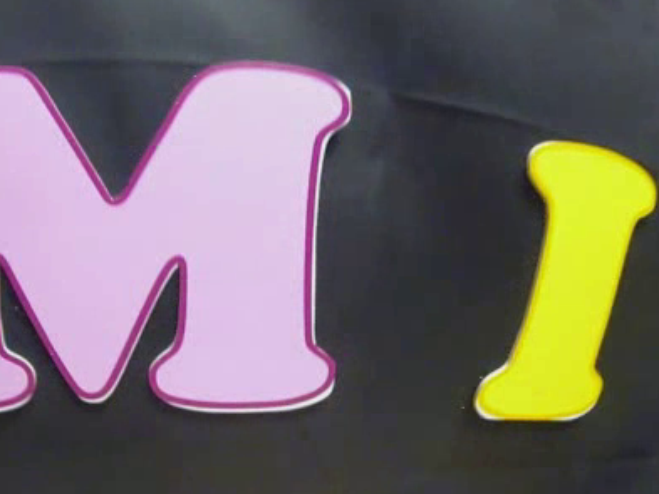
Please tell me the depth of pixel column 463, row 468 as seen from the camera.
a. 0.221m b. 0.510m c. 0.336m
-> b.
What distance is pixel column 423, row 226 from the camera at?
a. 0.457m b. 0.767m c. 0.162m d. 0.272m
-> a.
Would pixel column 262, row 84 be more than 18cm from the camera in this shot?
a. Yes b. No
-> a.
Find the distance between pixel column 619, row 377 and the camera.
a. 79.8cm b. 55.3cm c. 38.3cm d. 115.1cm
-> b.
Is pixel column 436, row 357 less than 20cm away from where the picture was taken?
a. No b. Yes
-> a.
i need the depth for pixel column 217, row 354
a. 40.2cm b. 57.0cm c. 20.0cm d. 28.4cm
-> a.
